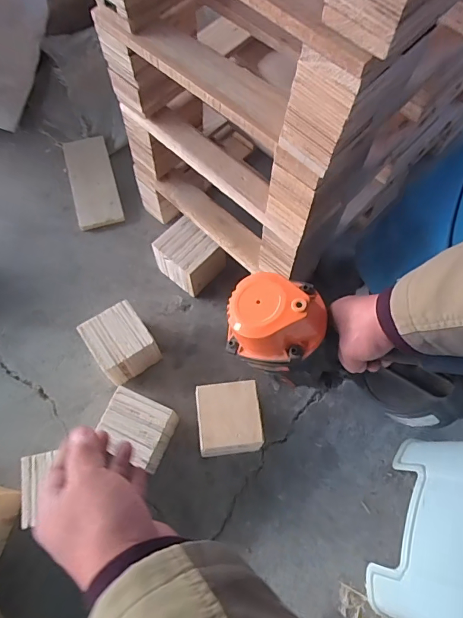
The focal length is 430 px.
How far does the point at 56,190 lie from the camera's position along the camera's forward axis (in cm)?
90.1

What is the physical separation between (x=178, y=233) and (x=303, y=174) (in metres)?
0.349

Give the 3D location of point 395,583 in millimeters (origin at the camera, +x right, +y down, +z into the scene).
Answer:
(214, 359, 557)

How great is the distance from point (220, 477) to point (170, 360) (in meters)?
0.211

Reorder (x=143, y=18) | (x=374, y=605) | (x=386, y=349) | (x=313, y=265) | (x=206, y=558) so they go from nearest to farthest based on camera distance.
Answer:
1. (x=206, y=558)
2. (x=386, y=349)
3. (x=143, y=18)
4. (x=374, y=605)
5. (x=313, y=265)

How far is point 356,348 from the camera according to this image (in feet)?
1.505

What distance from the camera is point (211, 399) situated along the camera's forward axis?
641 mm

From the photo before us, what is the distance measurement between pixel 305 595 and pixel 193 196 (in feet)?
2.105

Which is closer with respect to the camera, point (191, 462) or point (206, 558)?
point (206, 558)

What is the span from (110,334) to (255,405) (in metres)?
0.254

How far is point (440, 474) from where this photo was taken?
21.53 inches

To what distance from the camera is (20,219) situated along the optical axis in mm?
883

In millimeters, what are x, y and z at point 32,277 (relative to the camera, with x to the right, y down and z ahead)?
(-382, -61, 817)

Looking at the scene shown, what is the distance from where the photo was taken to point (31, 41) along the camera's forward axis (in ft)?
2.851

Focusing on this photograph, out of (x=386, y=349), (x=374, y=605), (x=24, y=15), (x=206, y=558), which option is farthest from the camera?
(x=24, y=15)

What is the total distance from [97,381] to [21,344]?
16.1 cm

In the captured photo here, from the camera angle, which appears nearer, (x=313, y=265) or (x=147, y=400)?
(x=147, y=400)

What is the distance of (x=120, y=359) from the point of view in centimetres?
66.6

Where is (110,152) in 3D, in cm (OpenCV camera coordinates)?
(-26.7, -34.4, 93.6)

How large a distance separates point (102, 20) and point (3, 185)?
52.1 cm

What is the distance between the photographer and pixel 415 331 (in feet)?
1.311

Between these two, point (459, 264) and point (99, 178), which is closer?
point (459, 264)

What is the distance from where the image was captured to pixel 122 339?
67.6 cm
